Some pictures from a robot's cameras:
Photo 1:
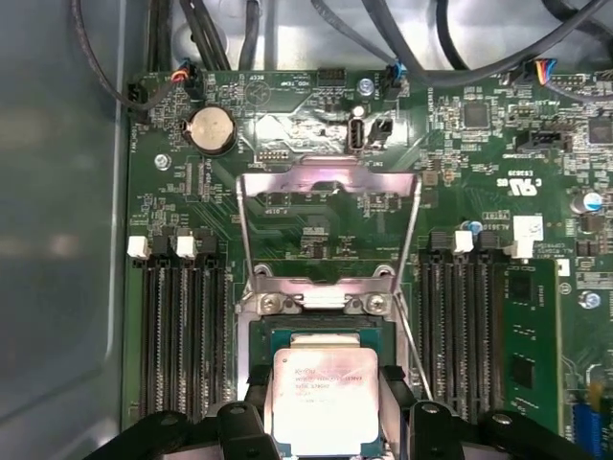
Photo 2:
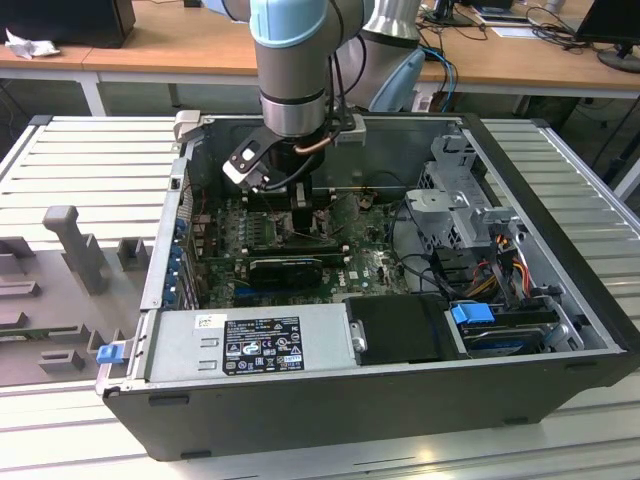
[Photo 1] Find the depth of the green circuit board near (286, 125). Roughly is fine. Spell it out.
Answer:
Eighteen centimetres.
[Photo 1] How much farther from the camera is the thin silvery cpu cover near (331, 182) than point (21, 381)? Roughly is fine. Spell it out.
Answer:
Six centimetres.
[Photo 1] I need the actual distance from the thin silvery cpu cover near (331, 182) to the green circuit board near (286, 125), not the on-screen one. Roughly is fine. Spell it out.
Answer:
Three centimetres.
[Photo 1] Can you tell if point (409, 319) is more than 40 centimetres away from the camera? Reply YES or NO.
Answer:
NO.
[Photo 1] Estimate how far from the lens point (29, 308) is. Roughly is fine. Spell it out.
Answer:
Twelve centimetres.
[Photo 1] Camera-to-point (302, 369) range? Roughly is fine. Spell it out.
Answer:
Sixteen centimetres.
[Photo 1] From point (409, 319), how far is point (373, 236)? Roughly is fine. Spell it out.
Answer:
Four centimetres.
